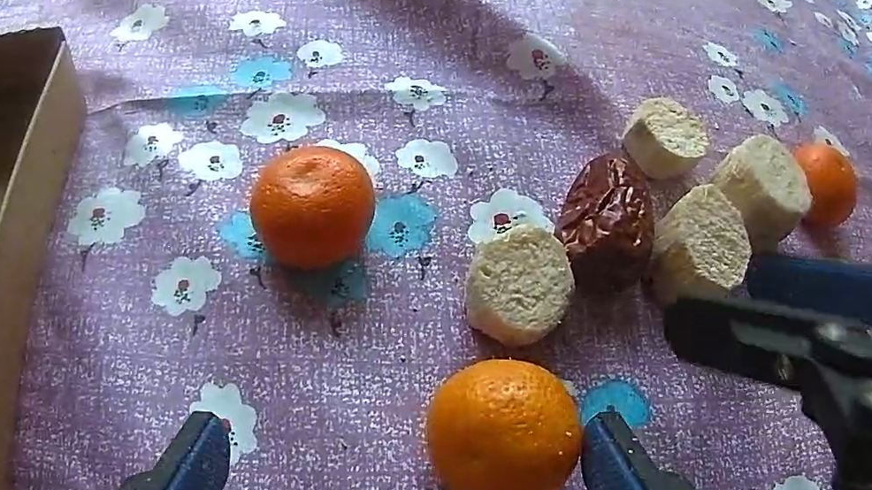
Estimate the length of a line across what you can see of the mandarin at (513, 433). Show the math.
Actual size ≈ 3.4 cm
Opposite edges: (428, 453), (579, 418)
Apparent size = sqrt((579 - 428)^2 + (453 - 418)^2) = 155 px
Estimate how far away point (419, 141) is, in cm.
17.7
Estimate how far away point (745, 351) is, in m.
0.106
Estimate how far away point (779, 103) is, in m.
0.210
